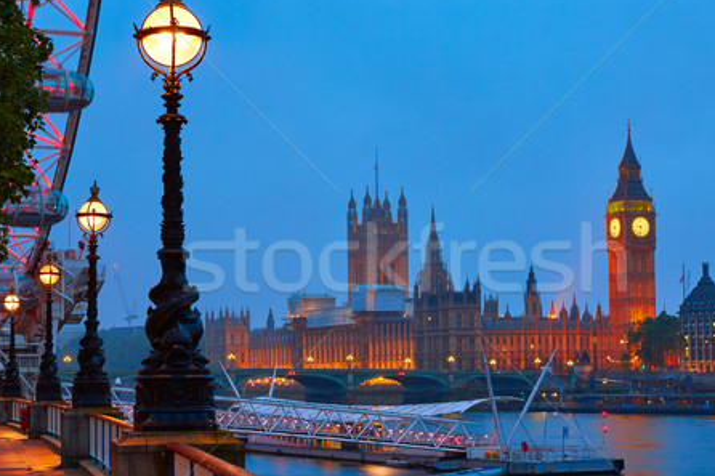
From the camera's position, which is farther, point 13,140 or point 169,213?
point 13,140

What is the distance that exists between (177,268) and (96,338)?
9.84 m

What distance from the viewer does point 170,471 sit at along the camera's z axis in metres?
10.00

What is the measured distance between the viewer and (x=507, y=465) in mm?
65468

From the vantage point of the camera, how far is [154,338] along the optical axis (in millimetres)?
10679

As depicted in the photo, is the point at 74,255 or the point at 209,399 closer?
the point at 209,399

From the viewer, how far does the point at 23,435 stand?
2844 centimetres

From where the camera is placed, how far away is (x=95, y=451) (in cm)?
1768

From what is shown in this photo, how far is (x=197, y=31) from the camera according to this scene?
35.5 feet

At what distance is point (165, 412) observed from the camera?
10402 millimetres

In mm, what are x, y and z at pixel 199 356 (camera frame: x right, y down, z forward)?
(-1471, 1107, 10737)

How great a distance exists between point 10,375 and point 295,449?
44734 millimetres

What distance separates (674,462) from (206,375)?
6430 cm

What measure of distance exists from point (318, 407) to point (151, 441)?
6717 centimetres

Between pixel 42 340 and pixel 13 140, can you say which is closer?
pixel 13 140

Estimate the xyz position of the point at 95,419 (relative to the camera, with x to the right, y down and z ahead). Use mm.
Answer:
(-3944, 2730, 17392)

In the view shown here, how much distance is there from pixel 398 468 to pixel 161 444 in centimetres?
6205

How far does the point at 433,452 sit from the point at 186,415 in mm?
66429

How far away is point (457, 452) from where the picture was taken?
71.2 meters

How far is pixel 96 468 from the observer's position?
16590 millimetres

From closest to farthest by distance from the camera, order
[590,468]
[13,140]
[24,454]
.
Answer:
[13,140], [24,454], [590,468]

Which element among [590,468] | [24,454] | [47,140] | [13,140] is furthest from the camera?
[590,468]

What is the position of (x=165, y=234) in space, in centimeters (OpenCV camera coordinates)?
(-177, -3, 1067)
